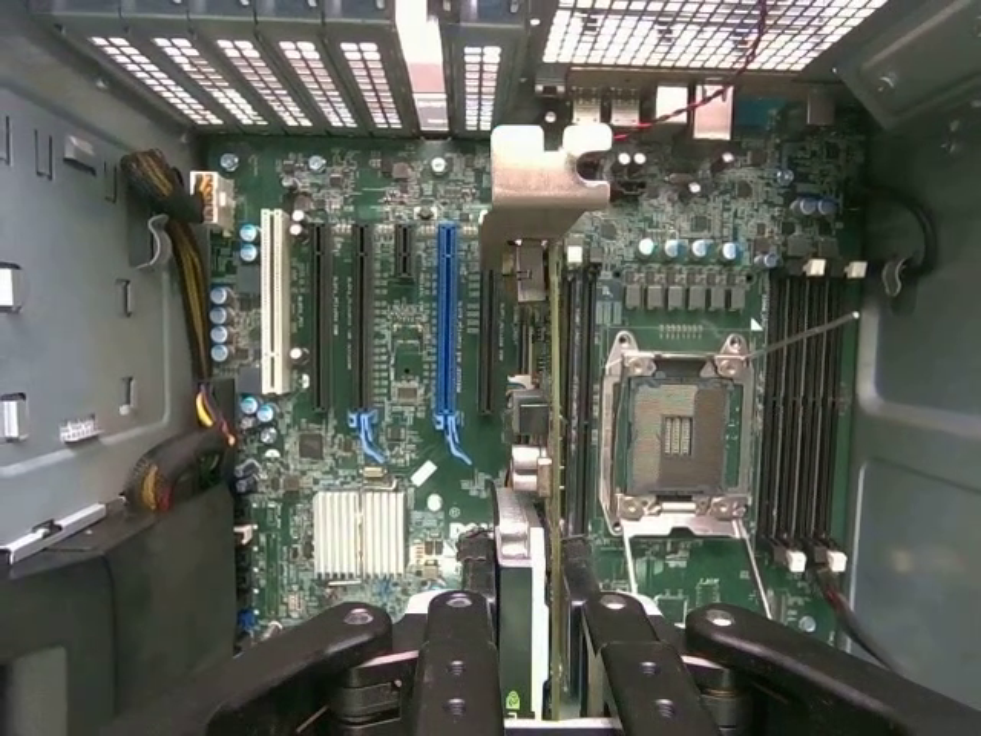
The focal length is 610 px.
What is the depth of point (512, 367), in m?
0.299
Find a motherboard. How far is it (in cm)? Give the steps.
Location: (379, 359)
Edge pixels: (217, 367), (851, 370)
Span in pixels = sqrt((851 - 217)^2 + (370 - 367)^2) = 634 px
Physical span: about 31.8 cm
Depth = focal length * physical span / span in pixels = 610 * 31.8 / 634 = 30.6 cm
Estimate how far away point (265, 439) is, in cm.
29.6
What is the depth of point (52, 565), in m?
0.176
